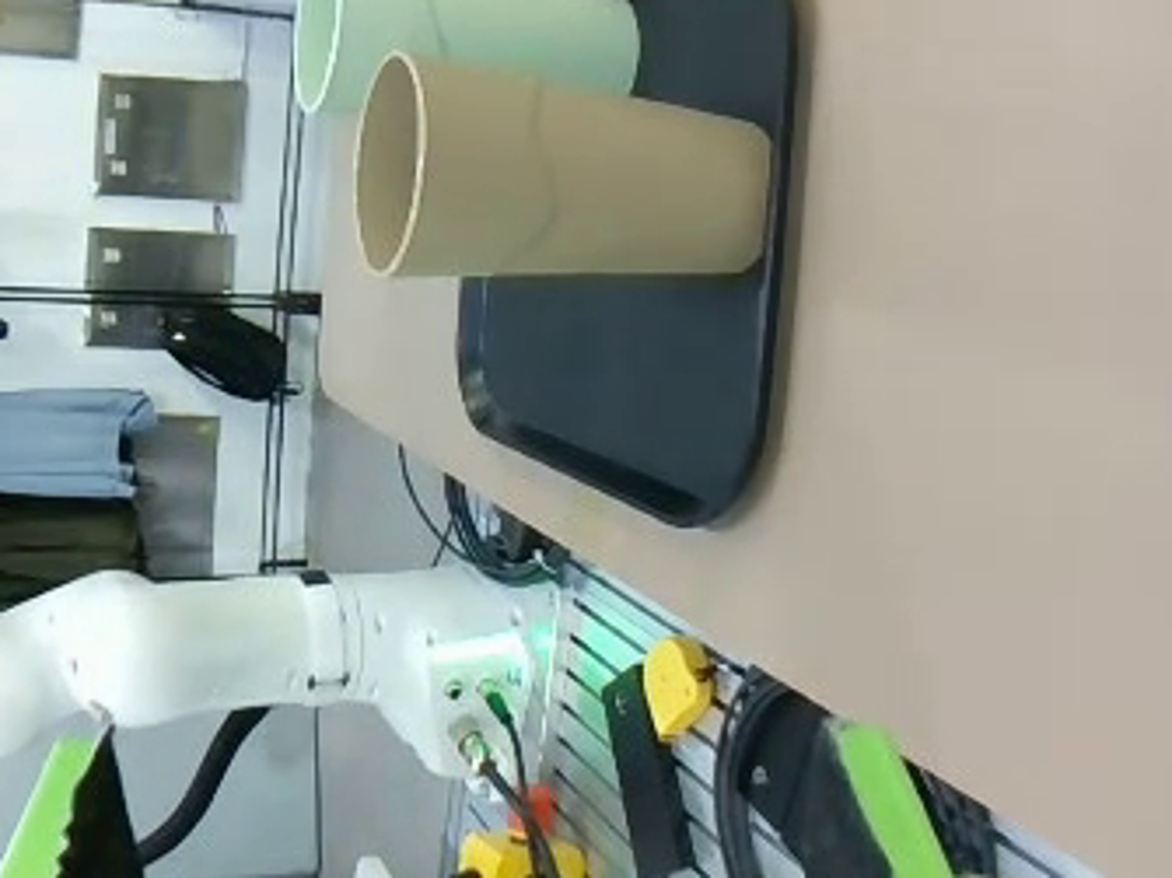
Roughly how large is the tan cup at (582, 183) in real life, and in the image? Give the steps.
Physical size ≈ 16.3 cm
Edges: (359, 160), (762, 203)
Apparent size = √((762 - 359)² + (203 - 160)²) = 405 px
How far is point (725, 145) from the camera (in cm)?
48.7
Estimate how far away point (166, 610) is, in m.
0.957
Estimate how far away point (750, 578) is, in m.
0.516
